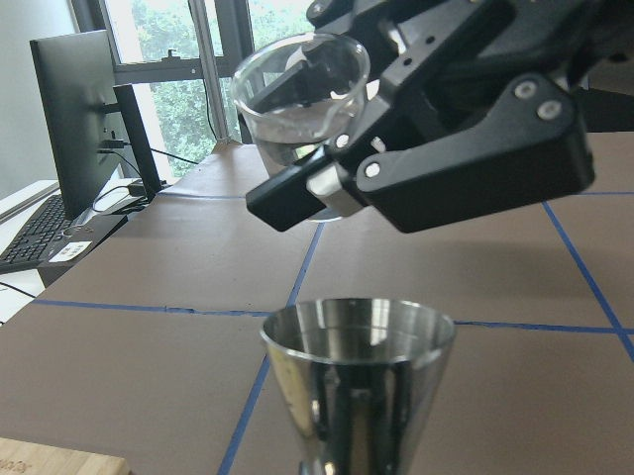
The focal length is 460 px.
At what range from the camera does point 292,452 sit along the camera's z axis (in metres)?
0.424

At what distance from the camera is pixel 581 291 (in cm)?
59.9

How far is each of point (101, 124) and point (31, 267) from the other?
35.0cm

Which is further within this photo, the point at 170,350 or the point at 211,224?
the point at 211,224

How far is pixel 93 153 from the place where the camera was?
38.47 inches

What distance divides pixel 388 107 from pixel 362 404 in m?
0.110

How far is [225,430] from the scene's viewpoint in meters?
0.452

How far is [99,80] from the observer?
1027 millimetres

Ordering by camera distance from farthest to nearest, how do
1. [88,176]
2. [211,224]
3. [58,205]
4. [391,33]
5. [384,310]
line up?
[58,205]
[88,176]
[211,224]
[384,310]
[391,33]

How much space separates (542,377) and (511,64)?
0.438 metres

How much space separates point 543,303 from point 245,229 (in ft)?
1.670

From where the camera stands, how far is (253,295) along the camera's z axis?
25.96 inches

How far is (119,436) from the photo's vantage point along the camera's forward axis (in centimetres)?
45.8

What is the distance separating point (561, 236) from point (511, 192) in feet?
2.270

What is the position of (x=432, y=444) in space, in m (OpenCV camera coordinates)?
(0.104, 0.186, 0.419)

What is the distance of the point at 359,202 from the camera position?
0.517 ft

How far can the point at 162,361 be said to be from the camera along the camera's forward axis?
0.550 m

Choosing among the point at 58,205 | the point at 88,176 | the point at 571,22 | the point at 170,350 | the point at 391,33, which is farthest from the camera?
the point at 58,205

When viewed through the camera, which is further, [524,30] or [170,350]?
[170,350]

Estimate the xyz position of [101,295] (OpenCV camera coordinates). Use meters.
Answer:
(-0.326, 0.084, 0.694)

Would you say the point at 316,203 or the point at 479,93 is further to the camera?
the point at 316,203

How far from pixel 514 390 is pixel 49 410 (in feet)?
1.614

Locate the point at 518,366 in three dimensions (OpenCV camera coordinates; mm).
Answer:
(215, 136, 494)
